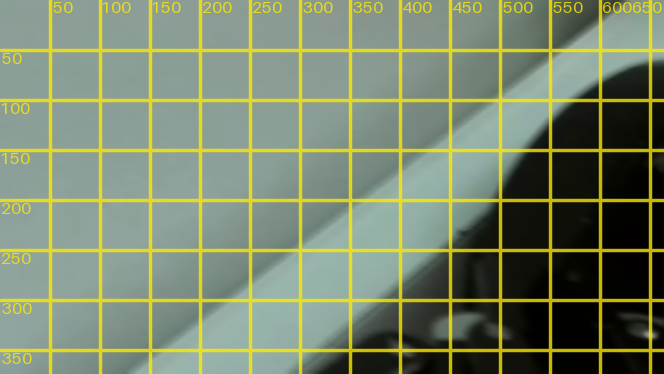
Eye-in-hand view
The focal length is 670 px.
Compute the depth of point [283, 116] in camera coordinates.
Approximately 22.8 cm.
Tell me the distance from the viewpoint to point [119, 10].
18.9 cm from the camera.
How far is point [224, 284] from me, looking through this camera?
About 24.3 cm from the camera.
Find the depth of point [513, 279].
Depth: 15.1 cm.
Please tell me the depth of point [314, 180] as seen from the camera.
The depth is 24.5 cm.
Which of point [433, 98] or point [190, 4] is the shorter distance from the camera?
It's point [190, 4].
